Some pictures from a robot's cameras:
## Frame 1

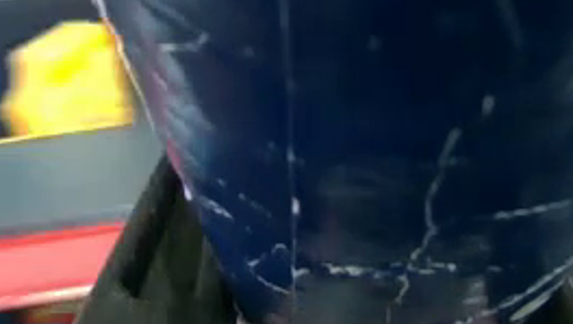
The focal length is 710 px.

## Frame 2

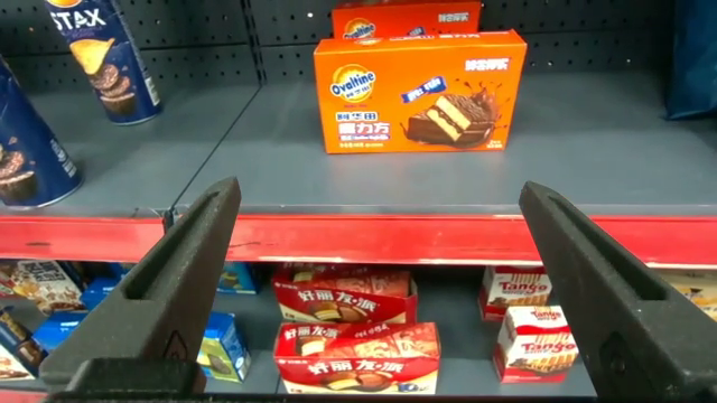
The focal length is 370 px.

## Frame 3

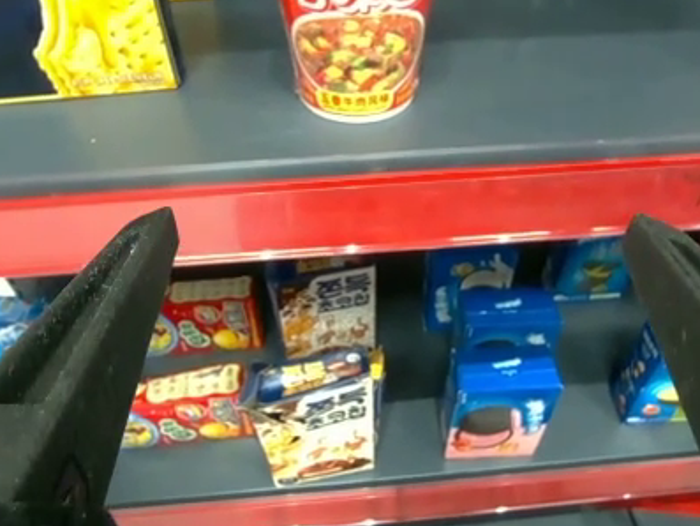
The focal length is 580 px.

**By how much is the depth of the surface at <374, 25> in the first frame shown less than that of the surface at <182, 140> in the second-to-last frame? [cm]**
38.6 centimetres

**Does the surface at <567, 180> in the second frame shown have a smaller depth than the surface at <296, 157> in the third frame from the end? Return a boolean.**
False

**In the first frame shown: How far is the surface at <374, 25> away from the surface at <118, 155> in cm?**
43.2 centimetres

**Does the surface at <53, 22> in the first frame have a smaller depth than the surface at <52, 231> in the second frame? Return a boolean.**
False

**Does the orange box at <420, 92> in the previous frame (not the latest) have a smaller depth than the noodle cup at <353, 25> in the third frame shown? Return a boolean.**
False

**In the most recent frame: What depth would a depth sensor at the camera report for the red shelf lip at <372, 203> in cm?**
29.7 centimetres

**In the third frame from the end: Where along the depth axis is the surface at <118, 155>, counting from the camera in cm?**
46.0 centimetres

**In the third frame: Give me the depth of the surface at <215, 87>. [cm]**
35.0 centimetres

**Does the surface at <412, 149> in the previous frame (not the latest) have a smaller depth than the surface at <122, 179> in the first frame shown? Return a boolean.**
True

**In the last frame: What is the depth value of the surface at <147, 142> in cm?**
31.1 centimetres

